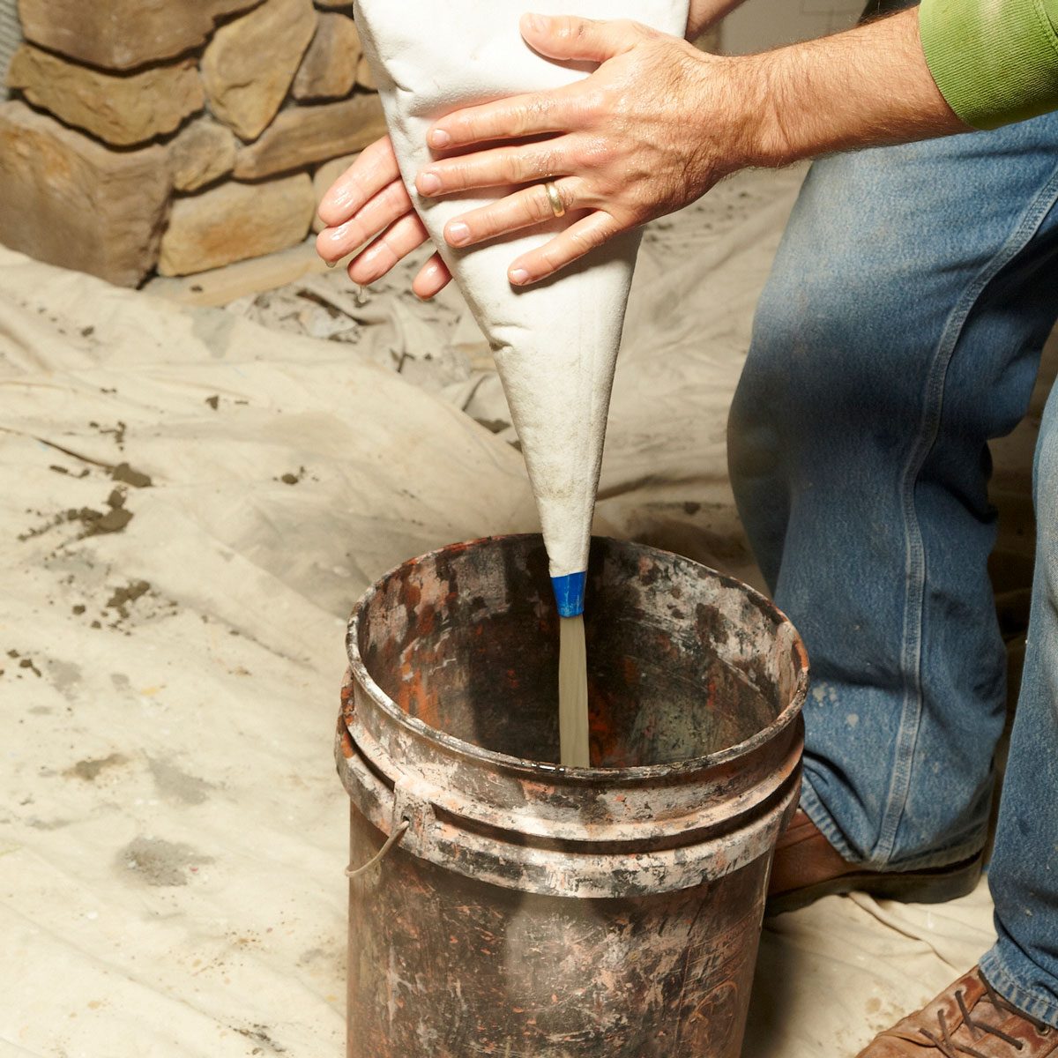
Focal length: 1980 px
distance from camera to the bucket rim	1.25 metres
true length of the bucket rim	0.29 metres
